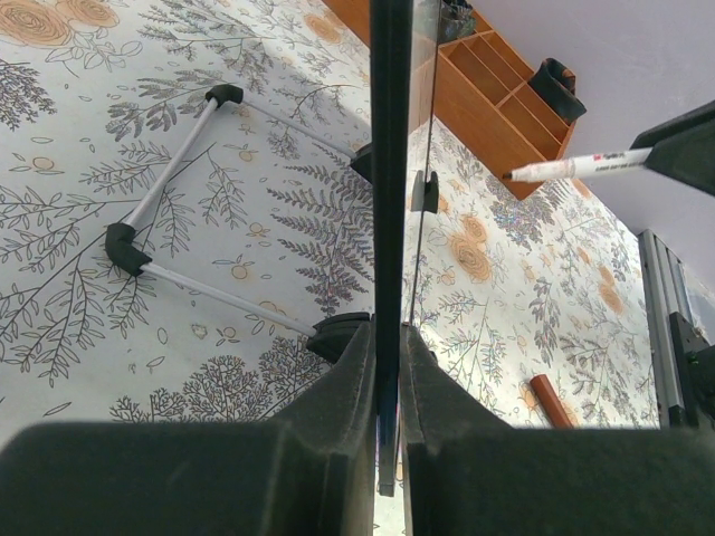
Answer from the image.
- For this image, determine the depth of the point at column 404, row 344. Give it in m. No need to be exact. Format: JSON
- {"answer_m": 0.12}
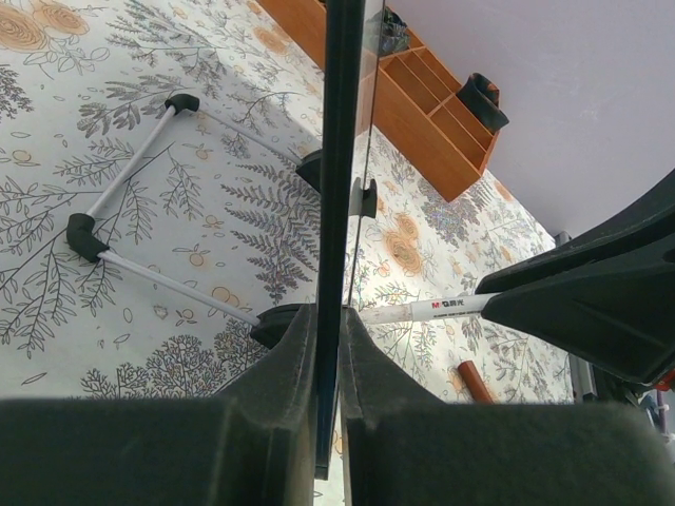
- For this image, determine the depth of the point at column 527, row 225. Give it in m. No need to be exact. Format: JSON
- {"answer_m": 0.71}
